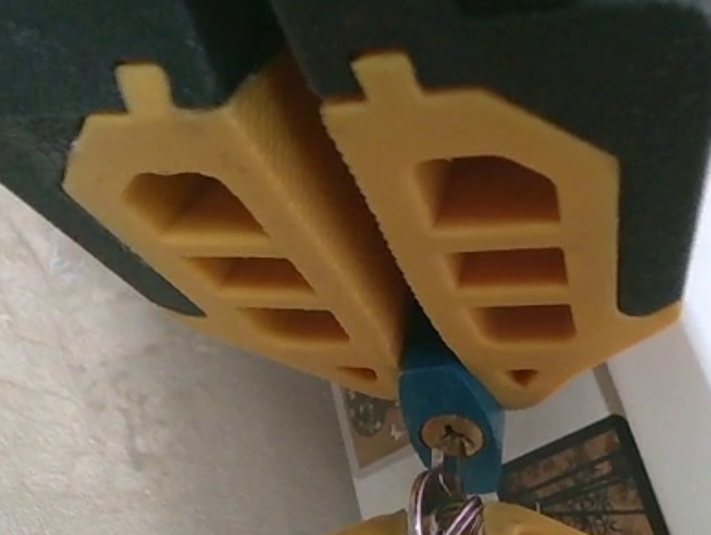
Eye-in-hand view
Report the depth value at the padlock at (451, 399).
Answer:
8.7 centimeters
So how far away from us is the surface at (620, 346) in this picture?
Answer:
7.3 centimeters
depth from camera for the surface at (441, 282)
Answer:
6.6 centimeters
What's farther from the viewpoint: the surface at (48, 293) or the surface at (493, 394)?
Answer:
The surface at (48, 293)
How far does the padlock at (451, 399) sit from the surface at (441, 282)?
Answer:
2.6 centimeters
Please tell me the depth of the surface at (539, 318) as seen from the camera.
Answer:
7.4 centimeters
